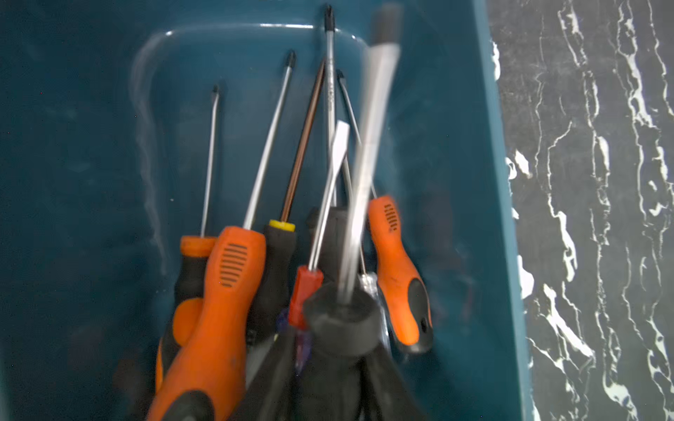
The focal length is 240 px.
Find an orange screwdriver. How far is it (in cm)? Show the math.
Position in the image: (401, 284)
Endpoints: (377, 274), (413, 264)
Apparent size = √((413 - 377)² + (274 - 264)²) = 37 px
Physical size ≈ 2.0 cm
Depth = focal length × physical size / apparent size = 240 × 2.0 / 37 = 13.0 cm
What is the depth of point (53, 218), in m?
0.081
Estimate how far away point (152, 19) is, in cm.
10.7
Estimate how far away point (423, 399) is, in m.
0.062
